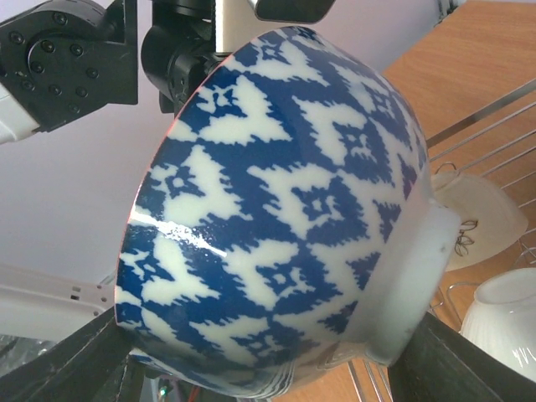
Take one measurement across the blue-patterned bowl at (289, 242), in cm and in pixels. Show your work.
Real size ~ 6.6 cm
Opposite edges: (154, 159), (431, 298)
Apparent size = sqrt((431 - 154)**2 + (298 - 159)**2) = 310 px
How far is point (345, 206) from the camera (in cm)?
6.4
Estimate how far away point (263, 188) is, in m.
0.06
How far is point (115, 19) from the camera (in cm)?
19.1
